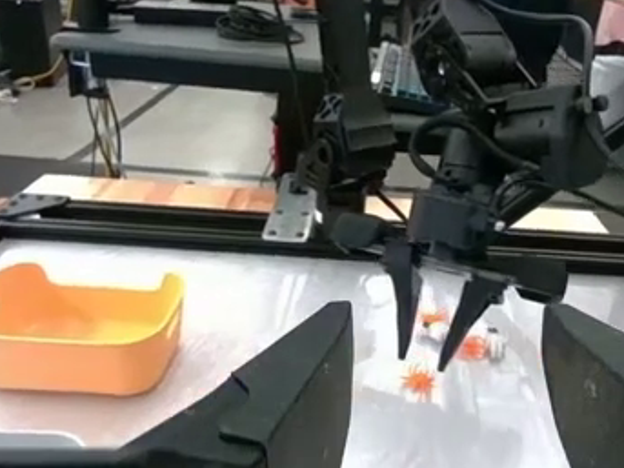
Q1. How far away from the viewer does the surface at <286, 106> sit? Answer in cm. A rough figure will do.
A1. 96

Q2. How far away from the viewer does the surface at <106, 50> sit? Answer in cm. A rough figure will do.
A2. 96

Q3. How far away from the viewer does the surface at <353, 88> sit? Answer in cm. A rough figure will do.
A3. 60

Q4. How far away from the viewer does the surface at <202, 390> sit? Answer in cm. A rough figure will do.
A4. 48

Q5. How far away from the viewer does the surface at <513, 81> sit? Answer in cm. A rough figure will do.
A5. 46

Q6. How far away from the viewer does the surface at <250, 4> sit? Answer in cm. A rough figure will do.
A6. 110

